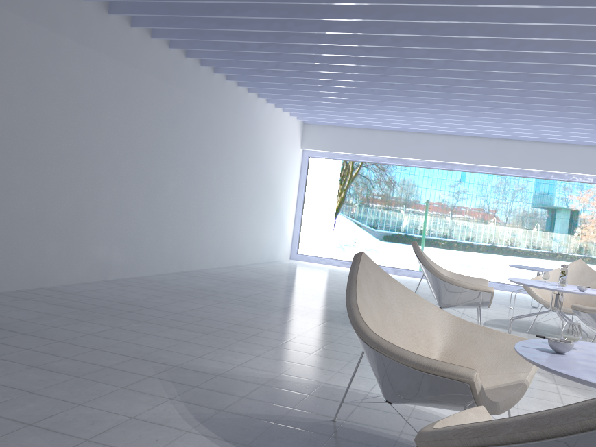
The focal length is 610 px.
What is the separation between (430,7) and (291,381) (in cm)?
304

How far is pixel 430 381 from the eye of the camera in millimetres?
1991

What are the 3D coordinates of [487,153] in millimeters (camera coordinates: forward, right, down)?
(9854, 3097, -1134)

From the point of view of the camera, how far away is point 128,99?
5.99 m

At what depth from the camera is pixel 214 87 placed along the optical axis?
760 centimetres

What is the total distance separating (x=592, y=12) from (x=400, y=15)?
1.37m

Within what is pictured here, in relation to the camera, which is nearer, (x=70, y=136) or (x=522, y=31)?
(x=522, y=31)

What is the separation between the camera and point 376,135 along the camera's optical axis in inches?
412

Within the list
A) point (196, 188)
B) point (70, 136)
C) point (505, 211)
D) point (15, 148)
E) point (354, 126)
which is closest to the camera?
point (15, 148)

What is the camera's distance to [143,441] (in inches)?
87.2

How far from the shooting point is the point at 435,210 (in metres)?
11.8

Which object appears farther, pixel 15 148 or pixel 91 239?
pixel 91 239

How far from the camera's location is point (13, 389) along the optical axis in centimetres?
261

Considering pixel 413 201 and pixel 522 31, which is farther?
pixel 413 201

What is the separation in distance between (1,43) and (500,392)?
414 cm

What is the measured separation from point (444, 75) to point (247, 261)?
4270mm

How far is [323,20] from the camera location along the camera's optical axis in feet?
17.3

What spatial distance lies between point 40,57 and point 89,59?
59 cm

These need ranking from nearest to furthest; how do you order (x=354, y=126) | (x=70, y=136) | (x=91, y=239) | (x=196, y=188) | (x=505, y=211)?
(x=70, y=136)
(x=91, y=239)
(x=196, y=188)
(x=354, y=126)
(x=505, y=211)

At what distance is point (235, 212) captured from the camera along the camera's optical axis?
863 cm

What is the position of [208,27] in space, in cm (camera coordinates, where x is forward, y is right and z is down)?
(562, -81, -179)

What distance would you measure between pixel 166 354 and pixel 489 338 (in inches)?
71.1

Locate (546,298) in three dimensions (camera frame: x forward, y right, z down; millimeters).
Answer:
(6022, 2489, 753)
